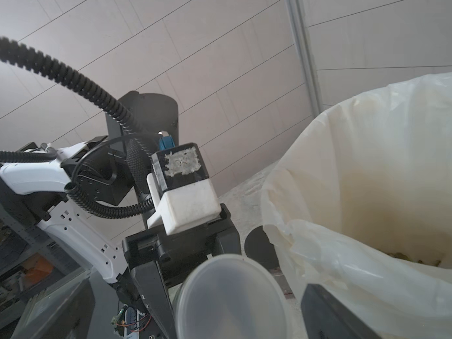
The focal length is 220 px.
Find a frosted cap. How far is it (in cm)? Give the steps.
Location: (231, 302)
Edges: (176, 302), (286, 302)
Size in pixels = 286 - 176 = 110 px
Physical size ~ 5.1 cm
Depth = focal length * physical size / size in pixels = 220 * 5.1 / 110 = 10.2 cm
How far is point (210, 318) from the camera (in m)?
0.101
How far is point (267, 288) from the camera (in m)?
0.104
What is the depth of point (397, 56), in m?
0.500
